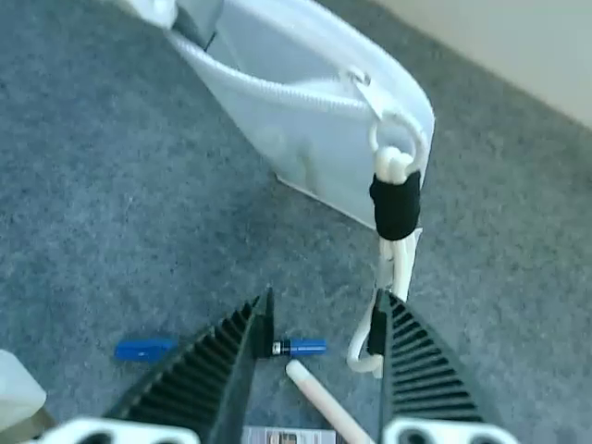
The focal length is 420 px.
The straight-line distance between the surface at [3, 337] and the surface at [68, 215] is 95 millimetres.
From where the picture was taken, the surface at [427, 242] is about 338 millimetres away.
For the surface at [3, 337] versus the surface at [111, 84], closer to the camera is the surface at [3, 337].
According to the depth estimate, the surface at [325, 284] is 313 millimetres from the camera.
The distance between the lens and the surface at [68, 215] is 320 millimetres.
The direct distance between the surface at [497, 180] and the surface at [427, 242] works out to 100 millimetres.
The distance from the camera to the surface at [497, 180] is 378 millimetres.
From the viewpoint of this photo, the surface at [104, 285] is 296 millimetres away.
